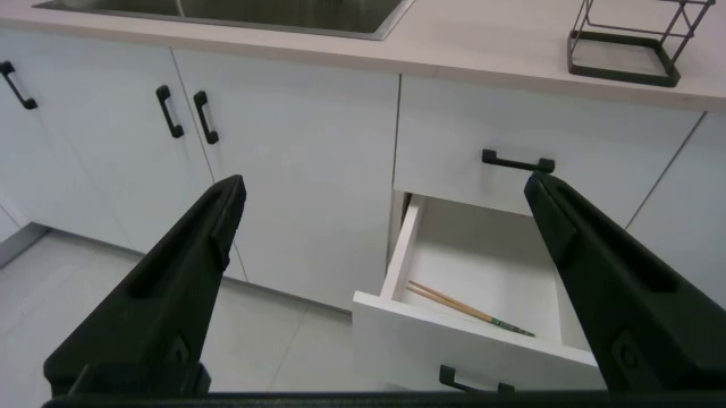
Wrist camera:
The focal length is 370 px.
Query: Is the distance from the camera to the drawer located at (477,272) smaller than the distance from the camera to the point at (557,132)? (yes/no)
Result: No.
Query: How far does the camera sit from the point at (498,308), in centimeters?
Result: 68.1cm.
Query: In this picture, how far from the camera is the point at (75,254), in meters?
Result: 1.193m.
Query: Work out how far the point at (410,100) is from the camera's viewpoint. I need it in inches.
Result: 21.2in.
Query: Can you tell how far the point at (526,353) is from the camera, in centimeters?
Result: 44.0cm.
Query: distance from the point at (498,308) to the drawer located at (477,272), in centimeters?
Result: 8.4cm.
